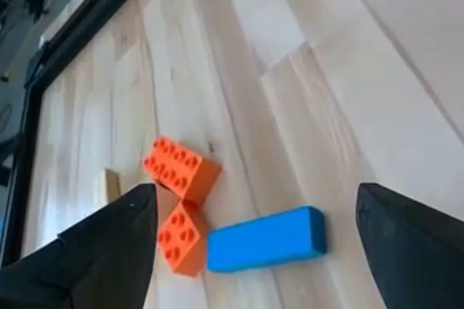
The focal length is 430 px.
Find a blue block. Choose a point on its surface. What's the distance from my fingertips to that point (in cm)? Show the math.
Where the fingertips would meet: at (256, 205), depth ≈ 11.0 cm
Blue block: at (275, 239), depth ≈ 23.4 cm
Ahead = object depth − fingertip depth = 23.4 − 11.0 = 12.4 cm
Right of the fingertips ≈ 2.2 cm
Down from the fingertips ≈ 4.1 cm
Total distance = √(ahead² + right² + down²) = √(12.4² + 2.2² + 4.1²) = 13.2 cm
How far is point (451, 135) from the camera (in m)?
0.205
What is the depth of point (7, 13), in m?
4.025
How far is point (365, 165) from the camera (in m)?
0.231
